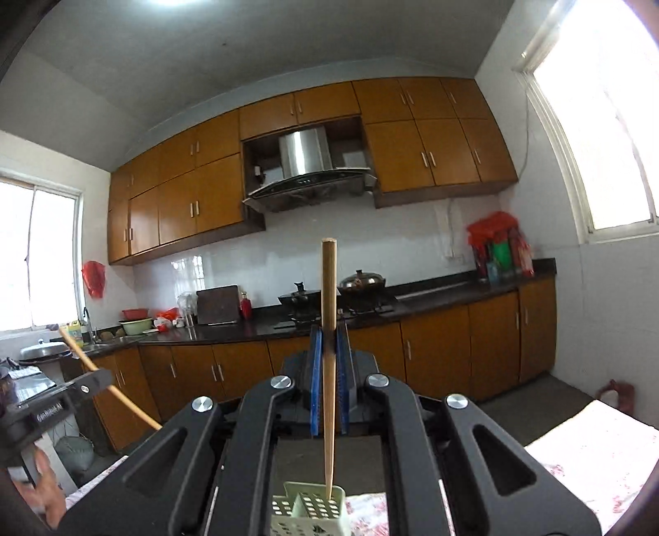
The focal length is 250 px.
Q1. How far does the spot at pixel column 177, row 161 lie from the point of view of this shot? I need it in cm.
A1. 171.2

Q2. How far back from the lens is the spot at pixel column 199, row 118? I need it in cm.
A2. 175.3

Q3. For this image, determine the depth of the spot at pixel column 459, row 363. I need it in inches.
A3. 50.5

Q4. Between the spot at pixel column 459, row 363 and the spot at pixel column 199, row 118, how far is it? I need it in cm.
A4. 273.0

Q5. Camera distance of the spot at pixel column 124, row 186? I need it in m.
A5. 1.780

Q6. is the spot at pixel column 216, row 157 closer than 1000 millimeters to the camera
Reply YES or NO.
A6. NO

